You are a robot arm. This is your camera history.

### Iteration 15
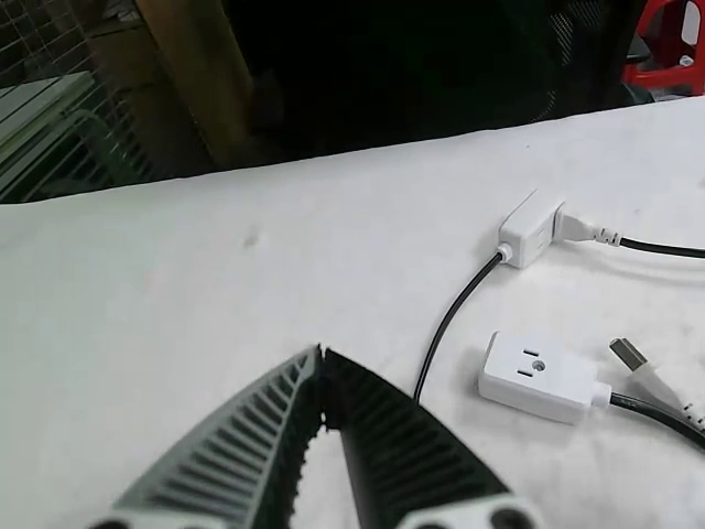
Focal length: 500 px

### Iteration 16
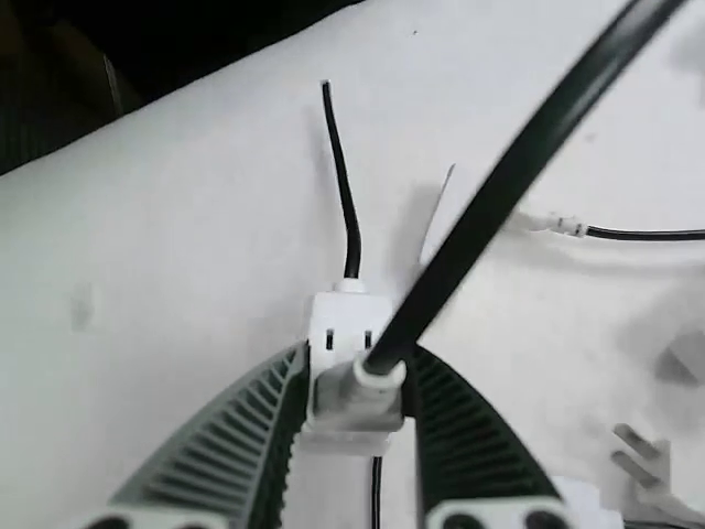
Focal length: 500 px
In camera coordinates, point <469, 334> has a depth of 0.217 m.
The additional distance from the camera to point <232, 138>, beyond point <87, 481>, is 0.051 m.
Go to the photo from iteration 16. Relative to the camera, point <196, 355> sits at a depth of 0.245 m.
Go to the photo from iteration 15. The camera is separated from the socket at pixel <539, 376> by 0.227 m.
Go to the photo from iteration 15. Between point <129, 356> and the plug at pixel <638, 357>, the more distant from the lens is point <129, 356>.
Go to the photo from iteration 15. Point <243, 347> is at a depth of 0.301 m.
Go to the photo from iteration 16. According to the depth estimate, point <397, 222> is 0.243 m from the camera.
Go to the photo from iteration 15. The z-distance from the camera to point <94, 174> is 0.795 m.
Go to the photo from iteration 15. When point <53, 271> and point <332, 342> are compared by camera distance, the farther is point <53, 271>.
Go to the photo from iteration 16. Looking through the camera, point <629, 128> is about 0.232 m away.
